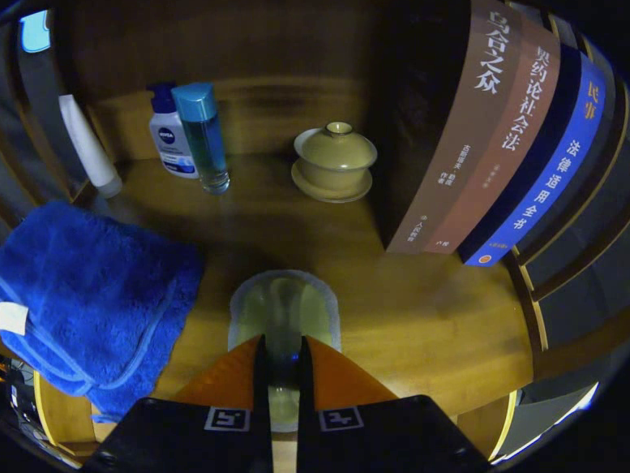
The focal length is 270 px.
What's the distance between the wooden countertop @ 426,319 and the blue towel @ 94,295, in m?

0.26 m

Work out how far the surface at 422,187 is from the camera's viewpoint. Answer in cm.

17 cm

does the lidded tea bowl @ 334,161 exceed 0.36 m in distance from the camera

No

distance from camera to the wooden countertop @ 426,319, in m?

0.21 m

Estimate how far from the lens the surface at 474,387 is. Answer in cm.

16 cm

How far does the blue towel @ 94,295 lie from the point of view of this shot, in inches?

5 in

